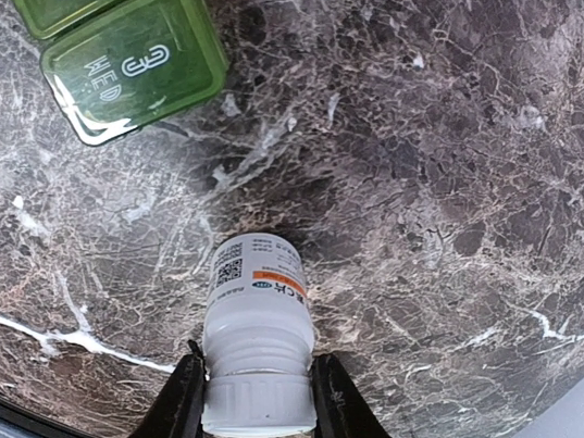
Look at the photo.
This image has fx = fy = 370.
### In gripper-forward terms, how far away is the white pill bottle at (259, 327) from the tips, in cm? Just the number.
0.6

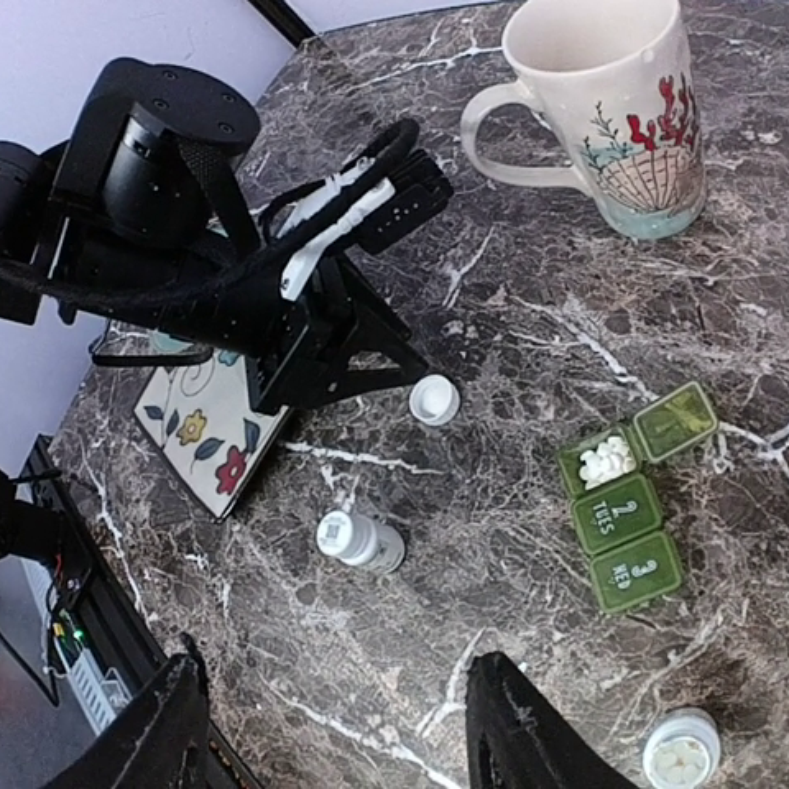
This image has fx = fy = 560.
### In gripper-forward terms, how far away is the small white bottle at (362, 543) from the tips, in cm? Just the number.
17.3

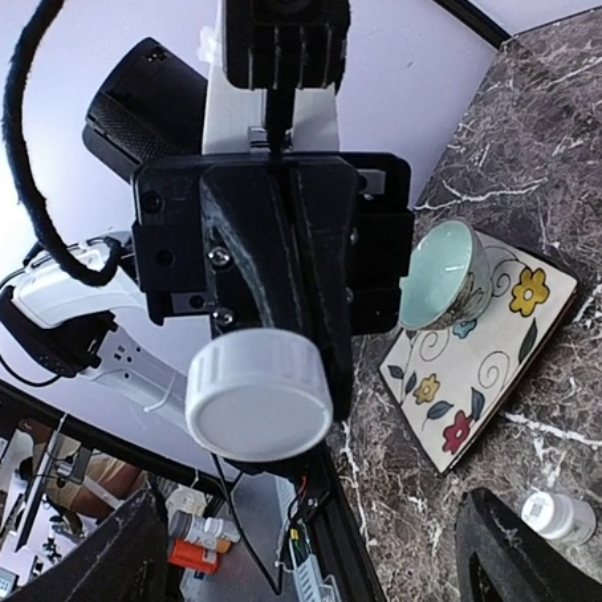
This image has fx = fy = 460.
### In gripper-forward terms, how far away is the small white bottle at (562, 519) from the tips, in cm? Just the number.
7.3

